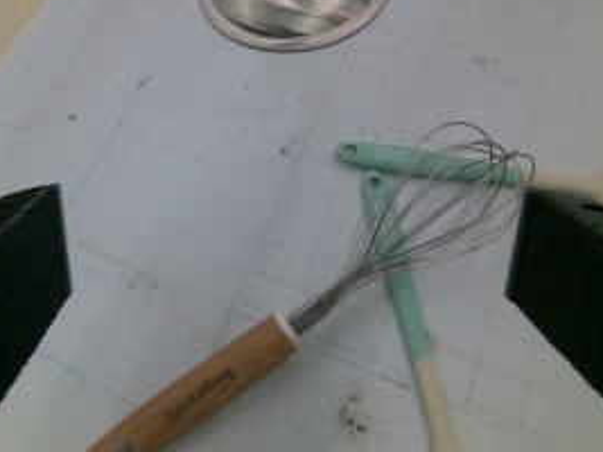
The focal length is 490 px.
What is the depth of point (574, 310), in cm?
8.0
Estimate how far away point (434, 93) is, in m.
0.318
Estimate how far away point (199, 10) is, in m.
0.383
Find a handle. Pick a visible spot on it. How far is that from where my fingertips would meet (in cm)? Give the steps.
Where the fingertips would meet: pixel (281, 212), depth ≈ 11.4 cm
Handle: pixel (188, 401), depth ≈ 23.7 cm
Forward = object depth − fingertip depth = 23.7 − 11.4 = 12.3 cm
Right of the fingertips ≈ -3.4 cm
Down from the fingertips ≈ 10.0 cm
Total distance = √(forward² + right² + down²) = √(12.3² + (-3.4)² + 10.0²) = 16.2 cm
